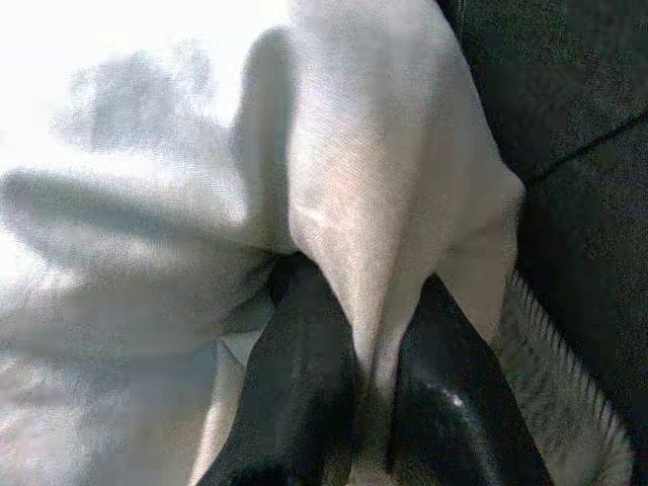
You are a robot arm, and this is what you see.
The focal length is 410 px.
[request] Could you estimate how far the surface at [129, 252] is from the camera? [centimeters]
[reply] around 7.2 cm
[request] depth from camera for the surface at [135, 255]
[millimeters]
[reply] around 72 mm
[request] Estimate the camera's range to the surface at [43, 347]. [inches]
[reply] around 3.1 in
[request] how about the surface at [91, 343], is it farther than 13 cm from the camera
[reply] no
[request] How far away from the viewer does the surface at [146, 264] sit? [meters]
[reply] around 0.073 m
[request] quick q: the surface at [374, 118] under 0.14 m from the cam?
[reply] yes
